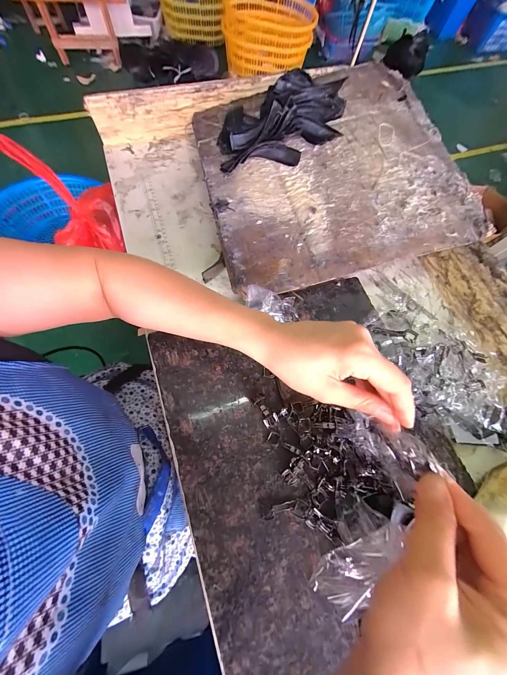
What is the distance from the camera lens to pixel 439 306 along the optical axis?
0.455m

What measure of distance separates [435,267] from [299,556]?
1.731 feet

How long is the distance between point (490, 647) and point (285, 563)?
8.25 inches

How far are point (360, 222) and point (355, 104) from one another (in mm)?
276

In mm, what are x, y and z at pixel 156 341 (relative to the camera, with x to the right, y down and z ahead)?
(-140, 6, 362)

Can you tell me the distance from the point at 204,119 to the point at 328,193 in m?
0.323

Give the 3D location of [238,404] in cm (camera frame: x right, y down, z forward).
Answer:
(-2.0, 9.1, 34.2)

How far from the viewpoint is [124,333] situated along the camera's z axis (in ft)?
3.945

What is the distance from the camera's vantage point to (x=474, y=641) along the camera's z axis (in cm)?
12.6

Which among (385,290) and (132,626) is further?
(132,626)

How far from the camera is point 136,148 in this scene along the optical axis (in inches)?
21.29

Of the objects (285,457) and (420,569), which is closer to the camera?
(420,569)

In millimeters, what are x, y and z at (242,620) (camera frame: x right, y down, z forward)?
(-12, 301, 267)

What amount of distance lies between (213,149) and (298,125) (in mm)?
158

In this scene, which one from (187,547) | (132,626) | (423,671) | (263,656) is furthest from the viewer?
(132,626)

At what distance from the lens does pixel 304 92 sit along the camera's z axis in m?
0.436

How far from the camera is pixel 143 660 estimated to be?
63.5cm

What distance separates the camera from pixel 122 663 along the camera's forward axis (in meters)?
0.627

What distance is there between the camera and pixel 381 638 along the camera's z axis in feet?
0.467

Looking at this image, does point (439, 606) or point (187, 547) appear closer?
point (439, 606)

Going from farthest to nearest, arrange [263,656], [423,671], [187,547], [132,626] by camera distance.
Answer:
[132,626] > [187,547] > [263,656] > [423,671]

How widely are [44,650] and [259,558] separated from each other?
195mm

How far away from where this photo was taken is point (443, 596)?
5.28 inches
